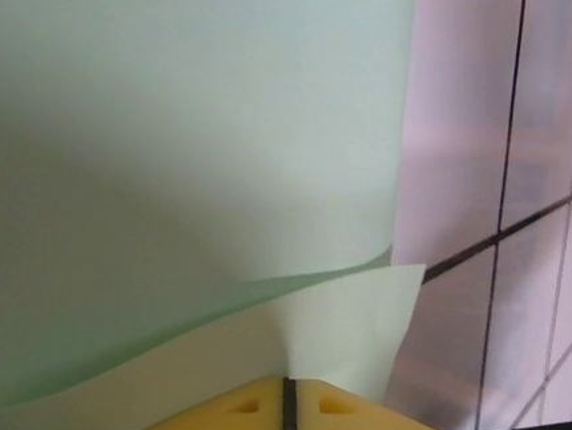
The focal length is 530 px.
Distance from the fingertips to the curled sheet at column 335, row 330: 0.020 m.
